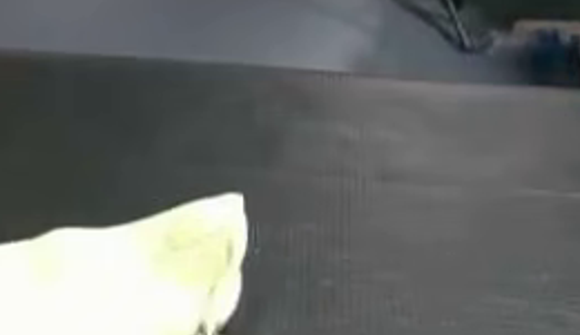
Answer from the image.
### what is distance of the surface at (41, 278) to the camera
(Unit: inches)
9.5 in

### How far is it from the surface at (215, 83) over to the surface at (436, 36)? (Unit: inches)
68.3 in

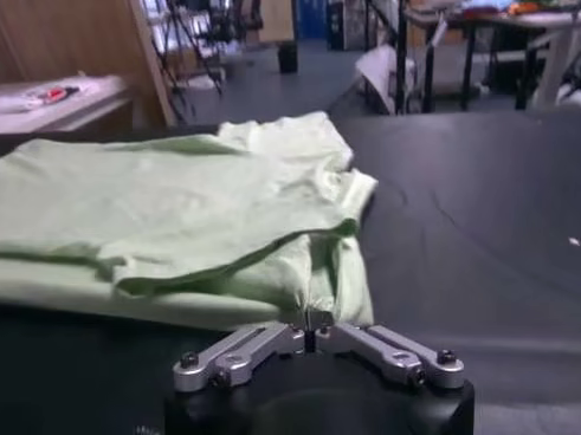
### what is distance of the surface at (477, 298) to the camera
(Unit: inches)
10.0 in

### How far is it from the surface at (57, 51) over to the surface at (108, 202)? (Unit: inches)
53.1 in

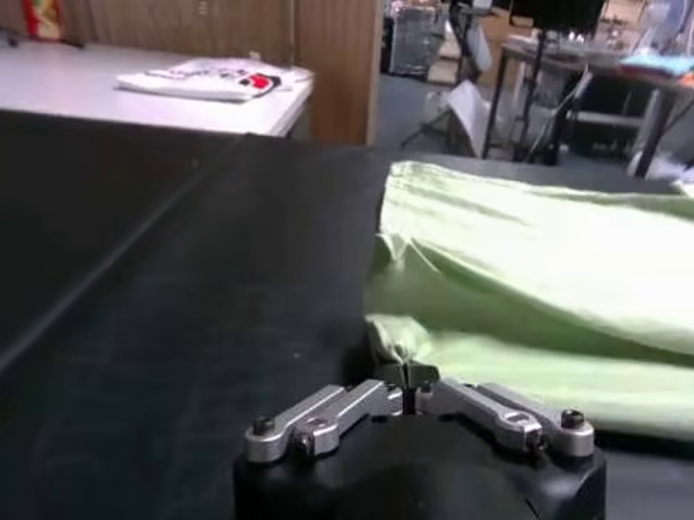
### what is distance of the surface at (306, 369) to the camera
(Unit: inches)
9.2 in

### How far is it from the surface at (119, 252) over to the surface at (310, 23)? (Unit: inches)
41.3 in

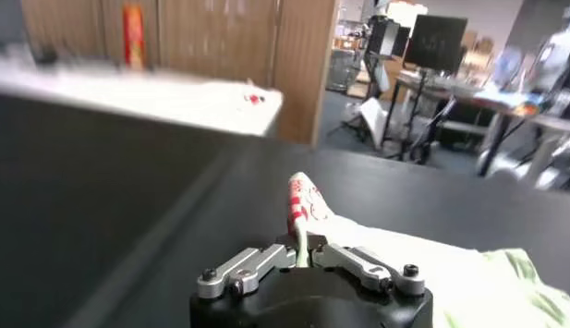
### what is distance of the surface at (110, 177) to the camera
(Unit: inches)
15.5 in

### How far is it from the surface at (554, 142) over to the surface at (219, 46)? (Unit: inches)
67.7 in

